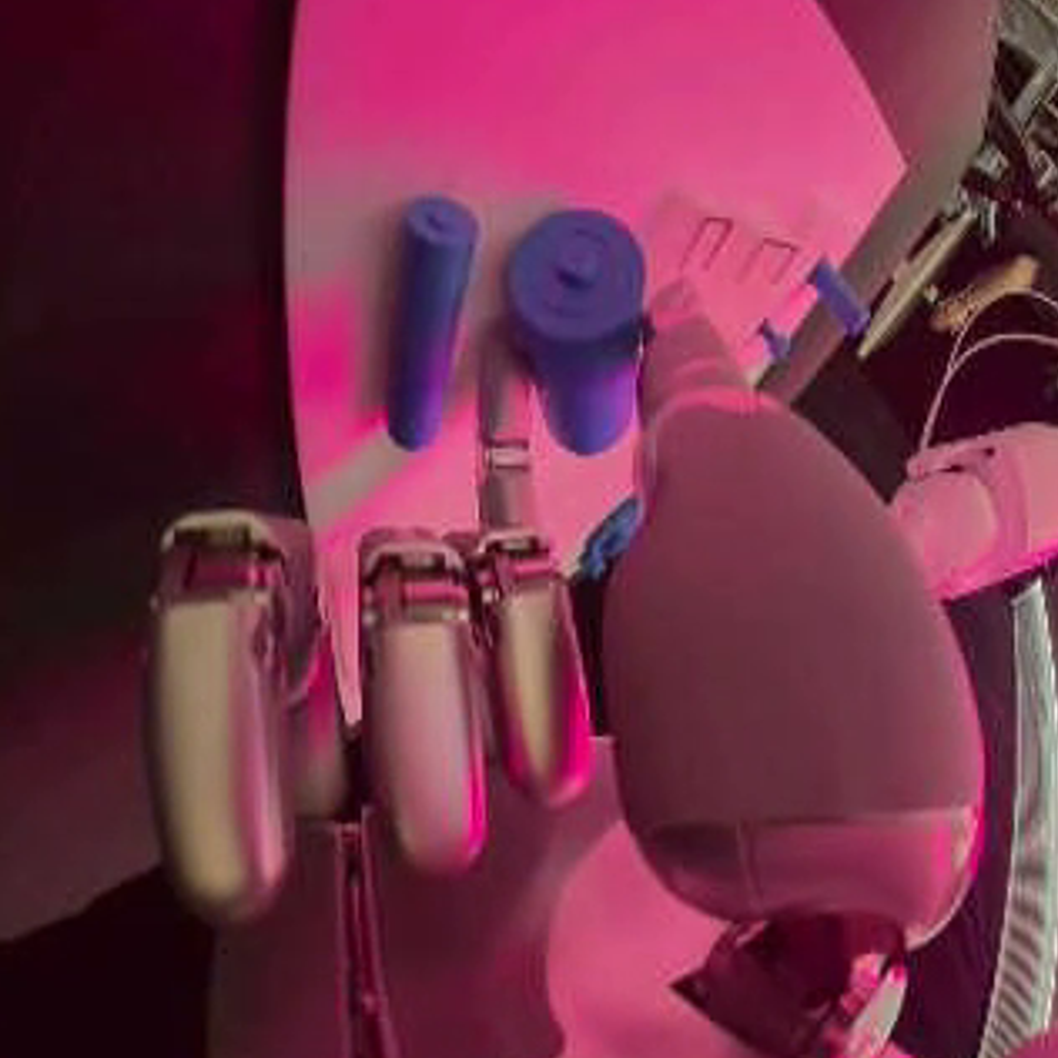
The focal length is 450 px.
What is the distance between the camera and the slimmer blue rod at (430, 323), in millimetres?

83 millimetres

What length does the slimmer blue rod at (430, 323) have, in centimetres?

5.0 centimetres

